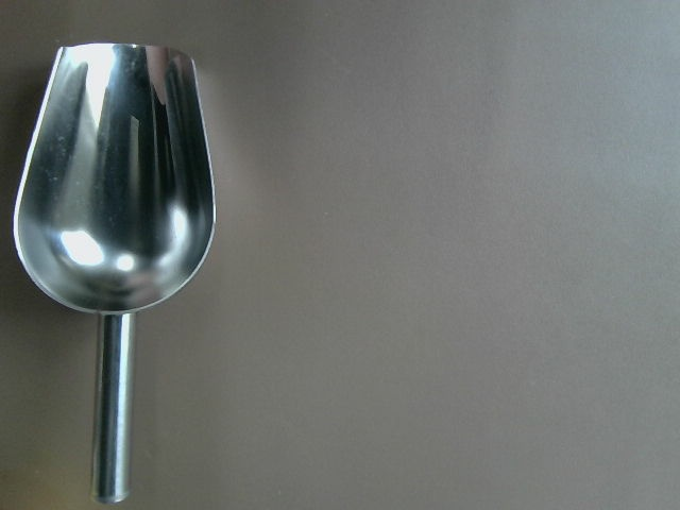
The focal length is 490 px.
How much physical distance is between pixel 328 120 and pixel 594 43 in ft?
0.558

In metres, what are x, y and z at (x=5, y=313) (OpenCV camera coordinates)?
(-0.196, 0.035, 0.286)

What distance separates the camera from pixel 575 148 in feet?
1.004

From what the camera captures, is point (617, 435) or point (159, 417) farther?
point (617, 435)

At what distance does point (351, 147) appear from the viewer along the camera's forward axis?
0.964 feet

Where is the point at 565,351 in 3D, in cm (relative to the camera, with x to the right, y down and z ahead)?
(14.6, 6.4, 32.0)

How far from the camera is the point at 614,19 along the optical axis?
0.300 metres

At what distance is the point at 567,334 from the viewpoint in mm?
319

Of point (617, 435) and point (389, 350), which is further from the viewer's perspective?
point (617, 435)

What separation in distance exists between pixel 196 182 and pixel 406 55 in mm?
143

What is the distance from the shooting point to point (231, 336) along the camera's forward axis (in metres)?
0.299

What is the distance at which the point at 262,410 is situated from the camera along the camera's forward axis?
0.306 m

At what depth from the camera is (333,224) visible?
29.8 centimetres

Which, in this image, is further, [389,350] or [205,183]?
[389,350]

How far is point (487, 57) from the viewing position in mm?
295

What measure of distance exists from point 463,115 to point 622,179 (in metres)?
0.111

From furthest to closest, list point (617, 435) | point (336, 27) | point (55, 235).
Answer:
point (617, 435), point (336, 27), point (55, 235)

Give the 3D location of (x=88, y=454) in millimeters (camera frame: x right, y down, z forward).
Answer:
(-154, 123, 299)

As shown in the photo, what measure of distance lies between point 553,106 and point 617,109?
0.042 m

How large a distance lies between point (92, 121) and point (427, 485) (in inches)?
11.75

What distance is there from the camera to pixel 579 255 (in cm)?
31.4

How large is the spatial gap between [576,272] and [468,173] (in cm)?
9.6

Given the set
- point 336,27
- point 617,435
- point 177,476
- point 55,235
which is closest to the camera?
point 55,235
